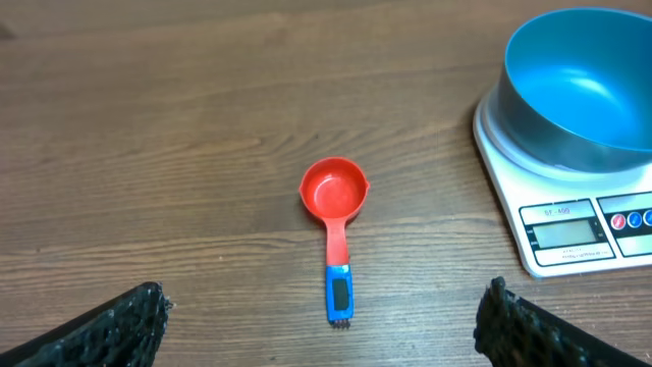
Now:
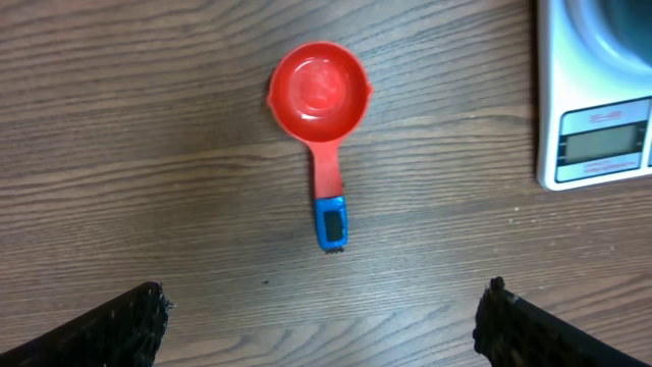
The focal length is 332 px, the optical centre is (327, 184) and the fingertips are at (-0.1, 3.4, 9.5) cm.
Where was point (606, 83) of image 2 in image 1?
[545, 187]
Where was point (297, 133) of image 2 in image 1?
[316, 211]
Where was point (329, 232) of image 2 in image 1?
[336, 301]
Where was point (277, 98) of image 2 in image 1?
[305, 189]
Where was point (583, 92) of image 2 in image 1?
[528, 192]
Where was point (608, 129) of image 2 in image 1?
[565, 222]
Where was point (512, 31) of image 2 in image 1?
[469, 167]
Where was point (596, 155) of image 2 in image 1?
[566, 244]
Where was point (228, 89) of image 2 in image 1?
[274, 195]
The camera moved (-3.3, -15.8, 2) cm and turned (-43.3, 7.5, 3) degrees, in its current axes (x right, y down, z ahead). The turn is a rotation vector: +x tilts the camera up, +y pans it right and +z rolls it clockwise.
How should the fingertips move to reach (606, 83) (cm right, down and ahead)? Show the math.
Same point in image 1: (545, 187)
Lens distortion: small
With the camera's turn undone = (545, 187) rotated by (43.3, -7.5, -3) degrees = (542, -125)
Disparity in y = -125 - 83 = -208 px
Pixels from centre = -125 - 184 = -309 px
Depth = (focal length * move down - pixels from centre * move ahead) / disparity = (332 * (-15.8) - (-309) * 2) / (-208) = (-5245.6 - (-618)) / (-208) = -4627.6 / (-208) = 22.2 cm
Right of the camera: about 18.9 cm
Down from the camera: about -6.9 cm
Offset = (right, down, depth) - fingertips = (18.9, -6.9, 22.2) - (-0.1, 3.4, 9.5) = (19.0, -10.3, 12.7) cm
Between the fingers? no
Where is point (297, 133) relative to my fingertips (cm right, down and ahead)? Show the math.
Same point in image 1: (316, 211)
Lens distortion: small
With the camera's turn undone = (316, 211) rotated by (43.3, -7.5, -3) degrees = (254, -82)
Disparity in y = -82 - 133 = -215 px
Pixels from centre = -82 - 184 = -266 px
Depth = (focal length * move down - pixels from centre * move ahead) / disparity = (332 * (-15.8) - (-266) * 2) / (-215) = (-5245.6 - (-532)) / (-215) = -4713.6 / (-215) = 21.9 cm
Right of the camera = (x - centre x) * depth / focal length = (297 - 327) * 21.9 / 332 = -2.0 cm
Down from the camera = (y - centre y) * depth / focal length = (133 - 184) * 21.9 / 332 = -3.4 cm
Offset = (right, down, depth) - fingertips = (-2.0, -3.4, 21.9) - (-0.1, 3.4, 9.5) = (-1.9, -6.8, 12.4) cm
Between the fingers? no
